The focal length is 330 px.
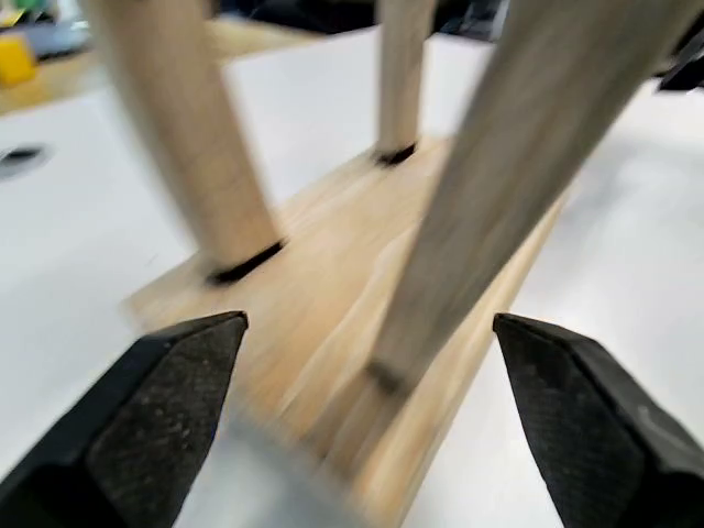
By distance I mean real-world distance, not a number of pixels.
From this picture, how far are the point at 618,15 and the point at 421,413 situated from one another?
0.102m

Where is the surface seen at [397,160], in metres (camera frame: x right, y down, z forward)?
(0.024, -0.089, 0.227)

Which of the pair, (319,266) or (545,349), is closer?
(545,349)

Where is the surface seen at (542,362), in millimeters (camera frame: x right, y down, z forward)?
(39, 16, 73)

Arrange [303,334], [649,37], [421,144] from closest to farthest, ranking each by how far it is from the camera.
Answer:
[649,37] < [303,334] < [421,144]

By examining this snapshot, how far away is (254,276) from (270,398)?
0.056 meters

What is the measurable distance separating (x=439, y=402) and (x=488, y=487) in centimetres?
4.2

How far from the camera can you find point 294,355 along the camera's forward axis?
0.120 metres

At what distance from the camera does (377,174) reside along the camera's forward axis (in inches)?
8.49

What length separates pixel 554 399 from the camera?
0.068m

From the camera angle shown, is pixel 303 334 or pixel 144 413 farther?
pixel 303 334

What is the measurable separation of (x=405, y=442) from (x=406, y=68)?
0.205 m

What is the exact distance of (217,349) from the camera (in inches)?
3.21

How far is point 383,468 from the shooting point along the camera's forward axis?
4.04 inches

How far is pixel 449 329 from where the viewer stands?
9.2 centimetres

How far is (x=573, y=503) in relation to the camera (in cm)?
6.3

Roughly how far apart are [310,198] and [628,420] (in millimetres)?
177

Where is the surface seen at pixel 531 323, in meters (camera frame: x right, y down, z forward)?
(0.041, 0.008, 0.080)

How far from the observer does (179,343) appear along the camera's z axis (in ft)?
0.221

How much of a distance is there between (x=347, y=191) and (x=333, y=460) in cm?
14.6

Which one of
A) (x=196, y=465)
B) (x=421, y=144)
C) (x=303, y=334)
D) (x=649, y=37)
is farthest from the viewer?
(x=421, y=144)

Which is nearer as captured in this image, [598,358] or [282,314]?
[598,358]

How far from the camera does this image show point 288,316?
0.434ft
